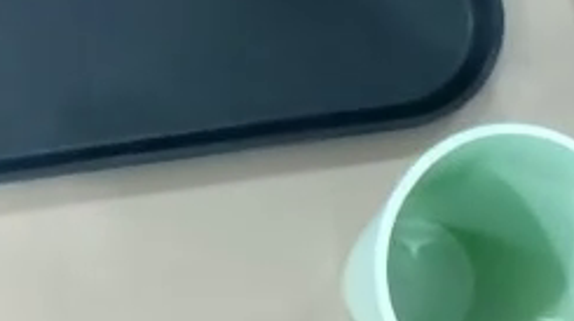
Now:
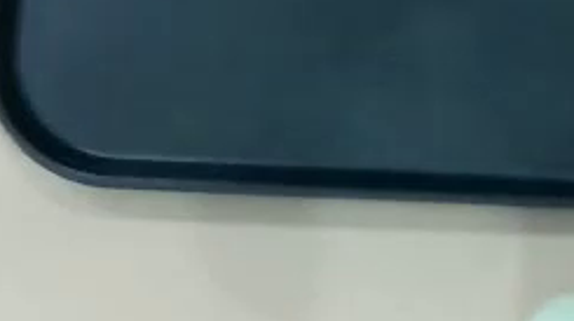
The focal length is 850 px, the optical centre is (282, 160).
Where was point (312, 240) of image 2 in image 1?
[130, 207]
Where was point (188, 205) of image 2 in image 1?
[17, 195]
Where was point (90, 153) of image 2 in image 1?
out of view
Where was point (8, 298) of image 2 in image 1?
out of view
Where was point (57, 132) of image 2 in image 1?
out of view
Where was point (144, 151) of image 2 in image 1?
out of view
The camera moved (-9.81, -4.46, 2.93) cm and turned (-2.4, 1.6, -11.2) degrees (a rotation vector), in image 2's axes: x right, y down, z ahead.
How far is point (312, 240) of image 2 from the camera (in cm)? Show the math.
Match in image 1: (130, 207)
Lens distortion: small
Corrected for the turn = (130, 207) rotated by (2.4, -1.6, 11.2) degrees = (103, 139)
Parallax in x = 103 - 312 = -209 px
Pixels from centre = 103 - 282 = -179 px
Depth = (focal length * move right - pixels from centre * move ahead) / parallax = (850 * (-9.81) - (-179) * 2.93) / (-209) = (-8338.5 - (-524.47)) / (-209) = -7814.03 / (-209) = 37.4 cm
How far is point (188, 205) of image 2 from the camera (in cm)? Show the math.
Match in image 1: (17, 195)
Lens distortion: too large to triangulate
Depth by eye ~ 36.5 cm
